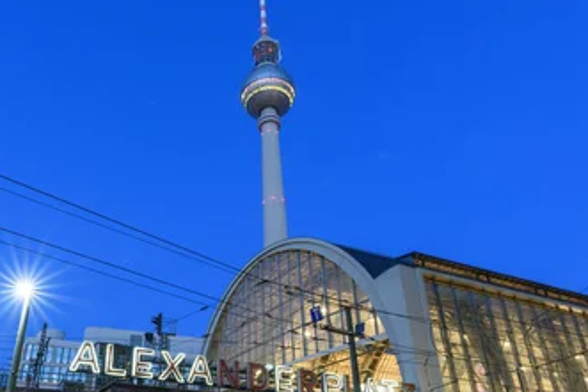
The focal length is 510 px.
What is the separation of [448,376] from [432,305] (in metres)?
4.98

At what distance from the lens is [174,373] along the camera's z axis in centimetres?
2567

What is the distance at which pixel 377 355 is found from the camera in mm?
42802

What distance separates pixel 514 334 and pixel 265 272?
862 inches

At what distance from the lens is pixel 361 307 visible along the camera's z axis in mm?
39373

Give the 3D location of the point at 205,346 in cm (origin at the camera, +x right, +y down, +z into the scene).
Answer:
(-1018, 1748, 5685)

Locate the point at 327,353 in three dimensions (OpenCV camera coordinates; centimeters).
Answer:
(248, 1257, 4056)

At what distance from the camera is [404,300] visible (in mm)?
36674

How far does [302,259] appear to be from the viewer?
4717 cm

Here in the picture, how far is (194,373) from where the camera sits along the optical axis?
26234 mm

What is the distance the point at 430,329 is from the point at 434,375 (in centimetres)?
324

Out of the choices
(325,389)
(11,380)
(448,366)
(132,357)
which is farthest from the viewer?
(448,366)

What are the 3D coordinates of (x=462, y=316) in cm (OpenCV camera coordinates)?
(1180, 894, 3921)

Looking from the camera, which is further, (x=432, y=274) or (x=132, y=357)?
(x=432, y=274)

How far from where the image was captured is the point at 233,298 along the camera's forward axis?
55569 mm

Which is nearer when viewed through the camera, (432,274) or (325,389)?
(325,389)

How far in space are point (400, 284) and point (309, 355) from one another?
1016 centimetres

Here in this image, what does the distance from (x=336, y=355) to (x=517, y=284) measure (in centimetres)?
1533

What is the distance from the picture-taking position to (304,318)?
144 ft

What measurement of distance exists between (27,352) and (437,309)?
150ft

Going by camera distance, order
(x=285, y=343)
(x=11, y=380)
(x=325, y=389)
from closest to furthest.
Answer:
(x=11, y=380) < (x=325, y=389) < (x=285, y=343)

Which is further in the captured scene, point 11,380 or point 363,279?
point 363,279

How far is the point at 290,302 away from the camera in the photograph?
45.7 meters
